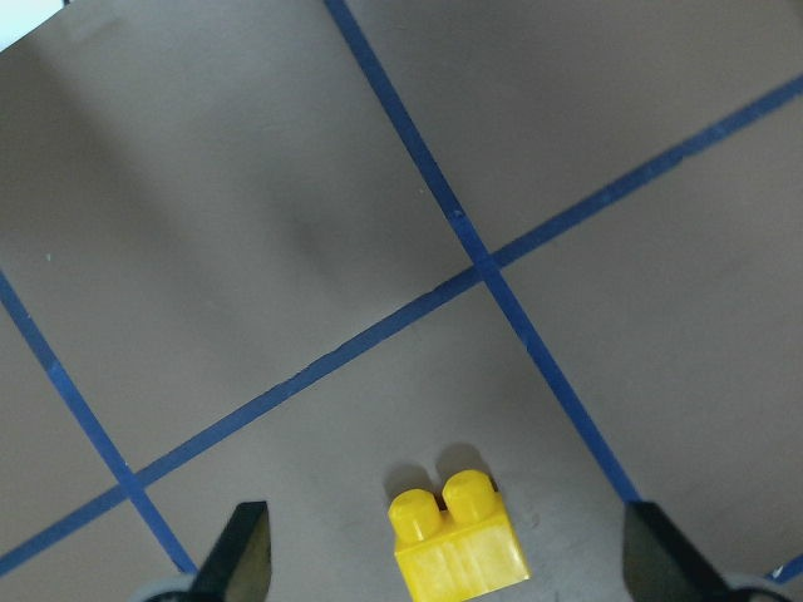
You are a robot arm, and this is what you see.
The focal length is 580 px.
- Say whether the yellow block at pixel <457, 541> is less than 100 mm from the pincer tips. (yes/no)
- No.
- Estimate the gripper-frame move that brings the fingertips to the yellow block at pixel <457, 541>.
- 14 mm right, then 81 mm down, then 133 mm forward.
